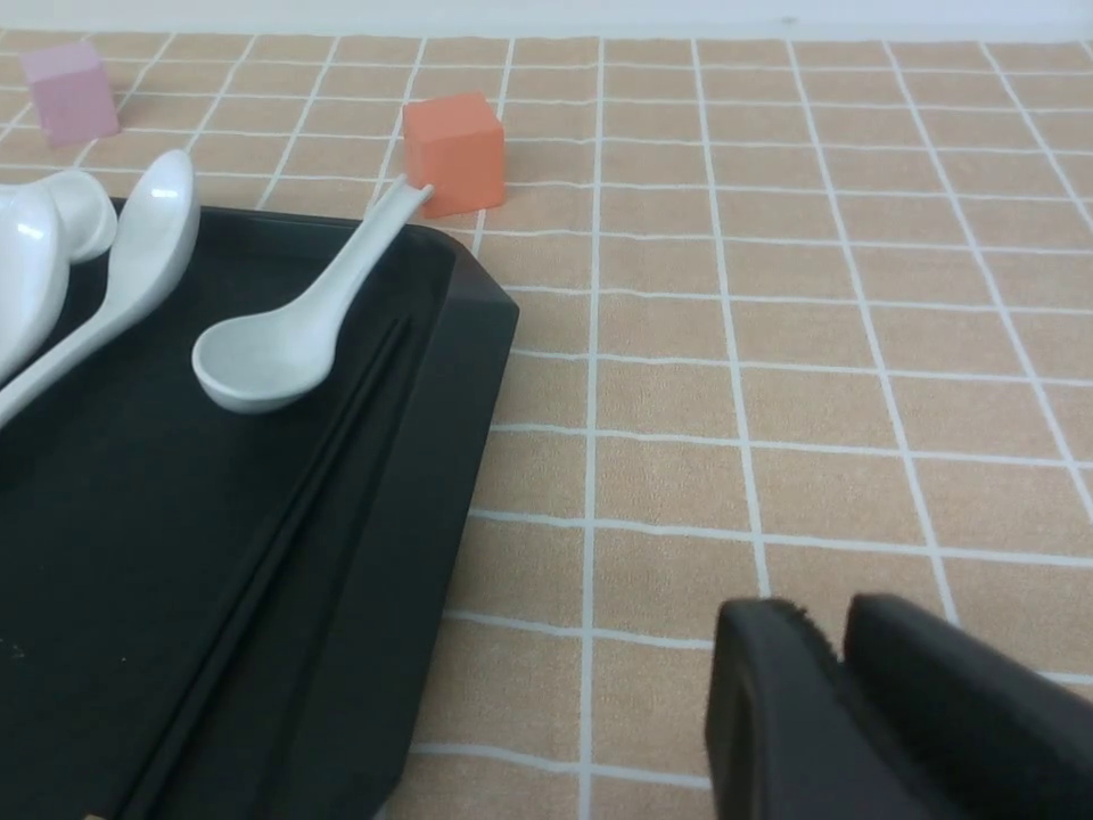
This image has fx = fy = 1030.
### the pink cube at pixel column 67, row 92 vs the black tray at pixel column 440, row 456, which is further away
pink cube

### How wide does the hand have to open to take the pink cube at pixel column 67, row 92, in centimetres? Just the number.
3.6

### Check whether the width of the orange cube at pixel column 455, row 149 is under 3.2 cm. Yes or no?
No.

